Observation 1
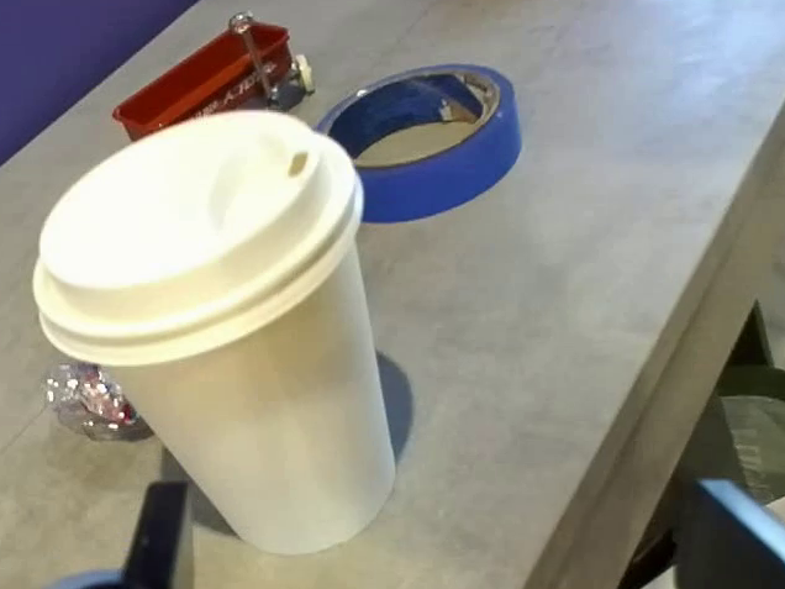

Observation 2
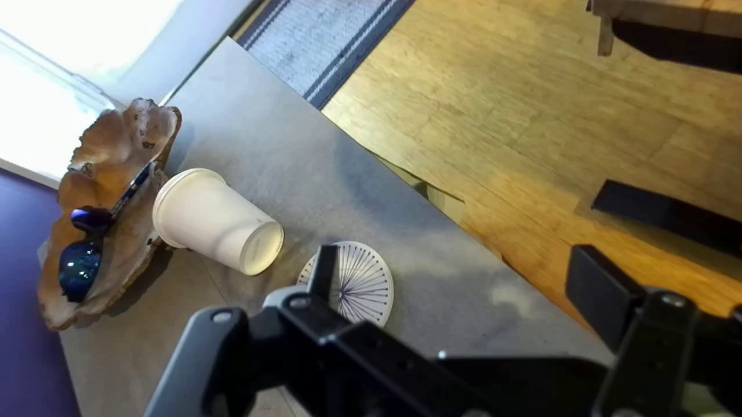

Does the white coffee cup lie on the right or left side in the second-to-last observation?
Left.
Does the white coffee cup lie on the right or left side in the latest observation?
Left.
